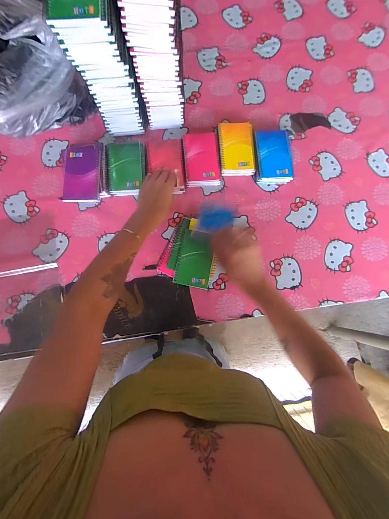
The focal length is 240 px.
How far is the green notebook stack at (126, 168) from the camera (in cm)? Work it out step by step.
Endpoints: (126, 142), (126, 195)
True size ≈ 13.7 cm
Size in the image = 195 - 142 = 53 px
Depth = focal length * true size / size in the image = 240 * 13.7 / 53 = 62.0 cm
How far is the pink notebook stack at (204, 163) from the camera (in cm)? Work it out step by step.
Endpoints: (198, 133), (203, 187)
True size ≈ 13.9 cm
Size in the image = sqrt((203 - 198)^2 + (187 - 133)^2) = 54 px
Depth = focal length * true size / size in the image = 240 * 13.9 / 54 = 61.8 cm
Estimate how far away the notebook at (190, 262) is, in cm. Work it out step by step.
Endpoints: (200, 234), (189, 287)
True size ≈ 12.3 cm
Size in the image = sqrt((200 - 189)^2 + (287 - 234)^2) = 54 px
Depth = focal length * true size / size in the image = 240 * 12.3 / 54 = 54.7 cm
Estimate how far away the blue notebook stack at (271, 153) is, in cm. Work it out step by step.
Endpoints: (274, 130), (274, 184)
True size ≈ 14.0 cm
Size in the image = 184 - 130 = 54 px
Depth = focal length * true size / size in the image = 240 * 14.0 / 54 = 62.2 cm
